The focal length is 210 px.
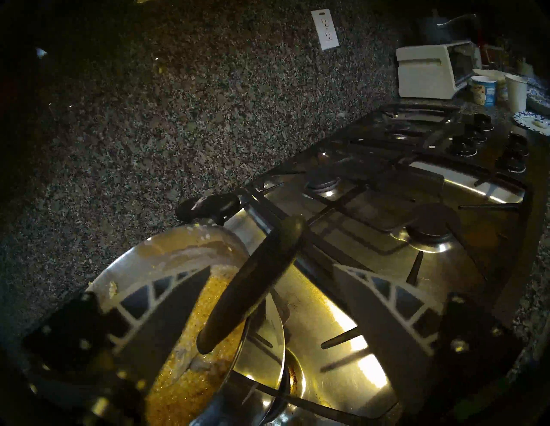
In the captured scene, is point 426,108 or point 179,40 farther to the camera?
point 426,108

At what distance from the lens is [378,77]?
0.661m

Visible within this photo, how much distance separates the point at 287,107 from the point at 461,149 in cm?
41.8

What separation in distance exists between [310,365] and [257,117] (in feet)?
1.714

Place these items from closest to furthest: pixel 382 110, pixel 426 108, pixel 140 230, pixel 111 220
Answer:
1. pixel 111 220
2. pixel 140 230
3. pixel 426 108
4. pixel 382 110

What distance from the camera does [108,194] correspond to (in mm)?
423

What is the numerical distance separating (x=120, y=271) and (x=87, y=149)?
32.7 centimetres

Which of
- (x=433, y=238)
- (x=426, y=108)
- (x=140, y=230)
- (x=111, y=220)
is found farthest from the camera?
(x=426, y=108)

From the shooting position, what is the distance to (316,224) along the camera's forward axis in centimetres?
31.9

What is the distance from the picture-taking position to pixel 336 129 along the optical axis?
657mm

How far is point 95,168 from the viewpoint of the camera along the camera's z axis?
39.2 centimetres

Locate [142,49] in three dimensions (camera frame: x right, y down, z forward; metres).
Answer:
(-0.259, -0.327, 0.351)

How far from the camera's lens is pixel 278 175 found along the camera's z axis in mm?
498

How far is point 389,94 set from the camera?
71.6 centimetres

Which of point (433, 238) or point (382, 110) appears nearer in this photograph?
point (433, 238)

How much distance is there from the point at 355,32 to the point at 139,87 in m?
0.636

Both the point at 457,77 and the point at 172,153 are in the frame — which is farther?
the point at 457,77

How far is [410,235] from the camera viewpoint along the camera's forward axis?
27.1 cm

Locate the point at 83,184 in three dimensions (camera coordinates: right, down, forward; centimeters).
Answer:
(-40.1, -5.7, 38.9)

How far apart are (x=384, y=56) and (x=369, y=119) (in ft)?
0.974

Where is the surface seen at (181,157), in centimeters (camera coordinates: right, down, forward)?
(-20.9, -12.5, 47.3)

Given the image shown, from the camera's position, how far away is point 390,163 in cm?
37.0

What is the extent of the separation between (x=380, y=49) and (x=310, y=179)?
60.2 centimetres
